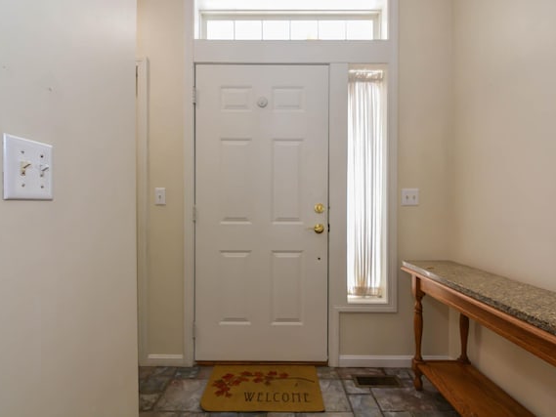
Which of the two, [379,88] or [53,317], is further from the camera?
[379,88]

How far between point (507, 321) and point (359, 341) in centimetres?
116

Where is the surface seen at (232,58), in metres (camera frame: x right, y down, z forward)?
(-0.32, -1.05, 2.05)

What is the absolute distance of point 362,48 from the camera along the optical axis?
2060 mm

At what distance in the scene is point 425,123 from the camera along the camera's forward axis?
2097mm

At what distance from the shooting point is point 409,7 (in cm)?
208

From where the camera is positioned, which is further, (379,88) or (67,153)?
(379,88)

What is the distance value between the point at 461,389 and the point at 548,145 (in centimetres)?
129

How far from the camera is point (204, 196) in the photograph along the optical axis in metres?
2.09

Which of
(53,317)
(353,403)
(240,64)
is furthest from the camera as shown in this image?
(240,64)

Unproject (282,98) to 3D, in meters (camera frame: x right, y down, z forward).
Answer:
(0.03, -0.78, 2.08)

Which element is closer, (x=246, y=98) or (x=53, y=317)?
(x=53, y=317)

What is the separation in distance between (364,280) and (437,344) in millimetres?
674

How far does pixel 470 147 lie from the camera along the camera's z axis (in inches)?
74.8

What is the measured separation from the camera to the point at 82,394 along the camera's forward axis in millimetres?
813

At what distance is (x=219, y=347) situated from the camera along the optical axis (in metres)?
2.08

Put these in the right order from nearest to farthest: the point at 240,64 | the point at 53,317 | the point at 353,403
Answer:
the point at 53,317 → the point at 353,403 → the point at 240,64

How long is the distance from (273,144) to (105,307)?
148cm

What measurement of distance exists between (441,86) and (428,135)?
35 cm

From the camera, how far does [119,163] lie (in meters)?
0.99

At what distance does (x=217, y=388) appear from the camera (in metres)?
1.82

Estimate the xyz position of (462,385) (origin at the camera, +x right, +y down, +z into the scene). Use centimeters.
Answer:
(100, 96, 160)

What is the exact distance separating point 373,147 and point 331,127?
0.35 metres
